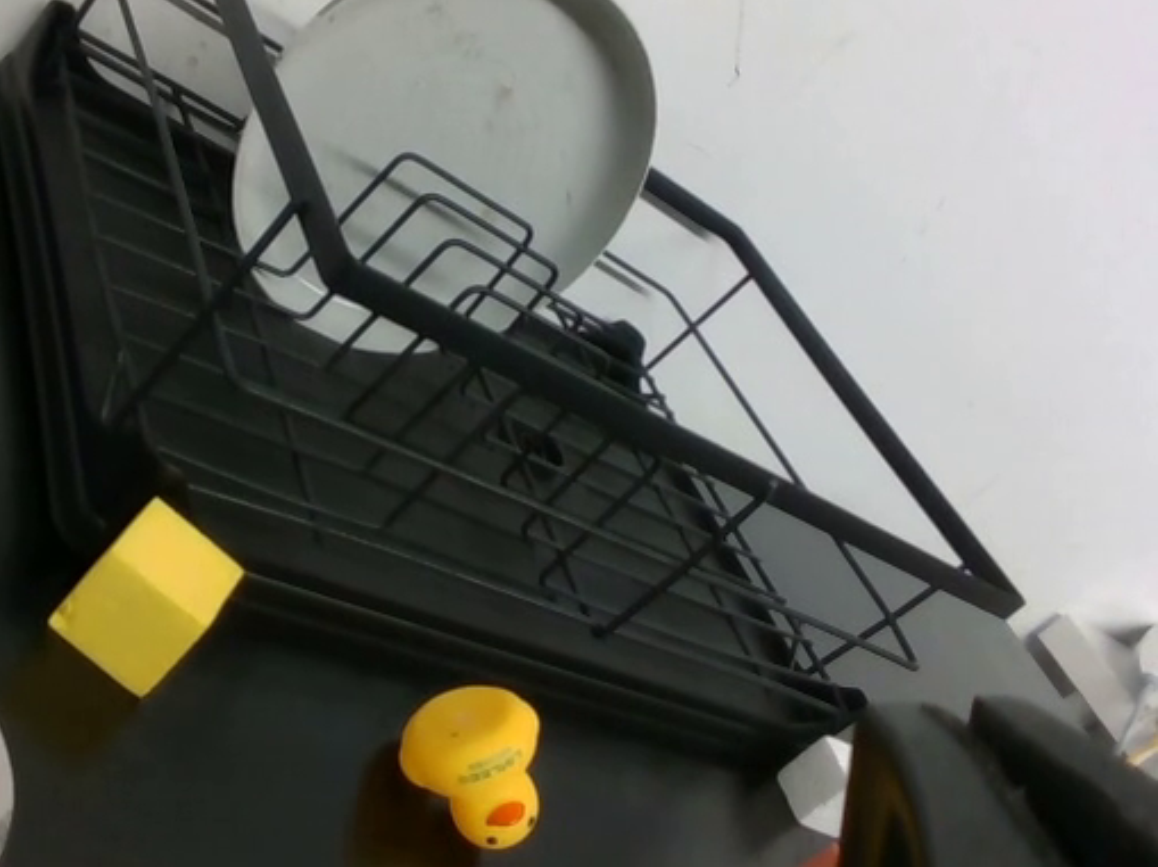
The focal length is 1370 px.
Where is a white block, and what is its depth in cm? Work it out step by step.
Position in the image: (817, 777)
Opposite edges: (806, 826), (817, 742)
Apparent span = sqrt((817 - 806)^2 + (826 - 742)^2) = 85 px
Actual span: about 3.8 cm
Distance from the camera = focal length * actual span / apparent span = 1370 * 3.8 / 85 = 61.2 cm
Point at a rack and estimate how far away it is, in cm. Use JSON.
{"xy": [528, 554], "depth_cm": 60.0}
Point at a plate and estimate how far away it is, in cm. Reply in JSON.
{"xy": [492, 71], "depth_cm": 58.9}
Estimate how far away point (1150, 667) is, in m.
1.442
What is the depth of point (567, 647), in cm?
55.4
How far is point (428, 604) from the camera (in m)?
0.498
